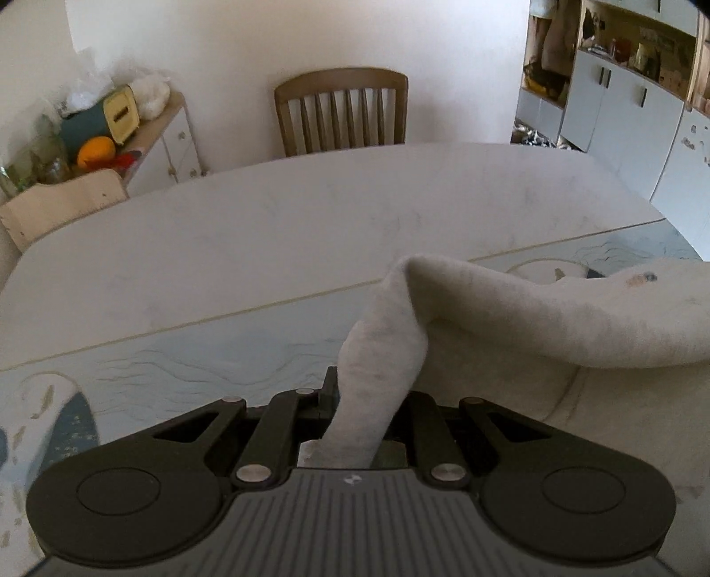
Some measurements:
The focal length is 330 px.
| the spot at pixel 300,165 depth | 482 mm |
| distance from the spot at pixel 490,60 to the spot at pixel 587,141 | 1581 mm |
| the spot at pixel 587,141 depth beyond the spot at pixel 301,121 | 876 mm |
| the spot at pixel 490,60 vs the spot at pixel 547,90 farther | The spot at pixel 547,90 |
